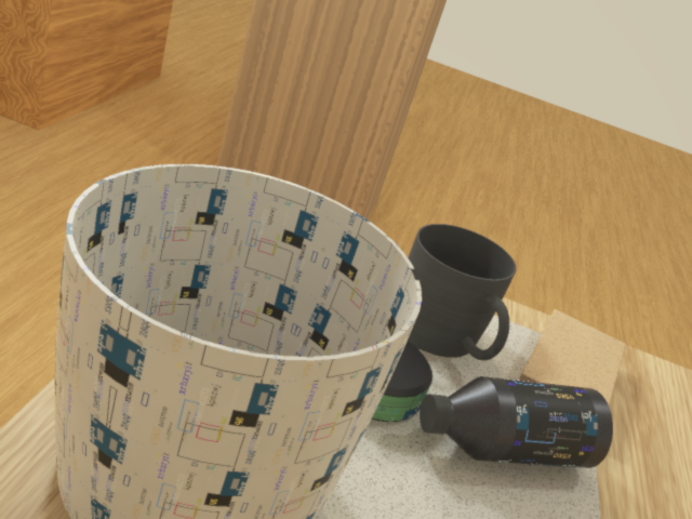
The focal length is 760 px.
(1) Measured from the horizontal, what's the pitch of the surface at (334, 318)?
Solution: Roughly 87°.
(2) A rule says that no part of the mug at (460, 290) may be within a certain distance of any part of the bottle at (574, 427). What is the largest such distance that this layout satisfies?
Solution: Roughly 4.5 cm.
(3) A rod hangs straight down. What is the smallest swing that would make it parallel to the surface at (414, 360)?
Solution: Roughly 90°.
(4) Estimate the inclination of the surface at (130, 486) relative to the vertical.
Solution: Roughly 5°.
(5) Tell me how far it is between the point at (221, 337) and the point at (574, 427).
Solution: Roughly 28.1 cm.
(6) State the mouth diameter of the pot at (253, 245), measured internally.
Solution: Roughly 19.5 cm.
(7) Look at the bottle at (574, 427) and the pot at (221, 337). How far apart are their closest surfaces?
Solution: Roughly 8.4 cm.
